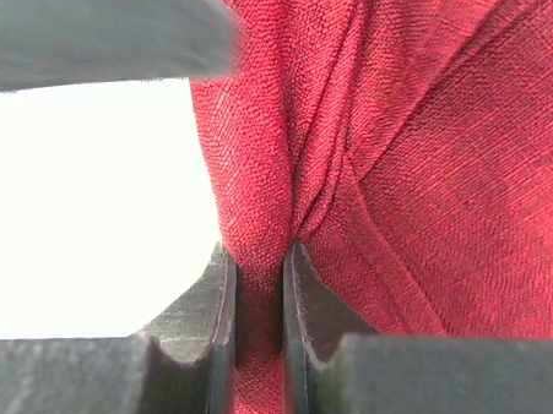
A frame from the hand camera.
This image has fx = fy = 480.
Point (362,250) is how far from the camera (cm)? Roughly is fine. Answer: 13
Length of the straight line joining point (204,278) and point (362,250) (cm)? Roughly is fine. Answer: 5
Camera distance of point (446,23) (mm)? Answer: 111
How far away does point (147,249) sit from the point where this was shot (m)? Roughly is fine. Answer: 0.19
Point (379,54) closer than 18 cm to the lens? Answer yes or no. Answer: yes
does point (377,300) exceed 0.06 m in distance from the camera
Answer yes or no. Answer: yes
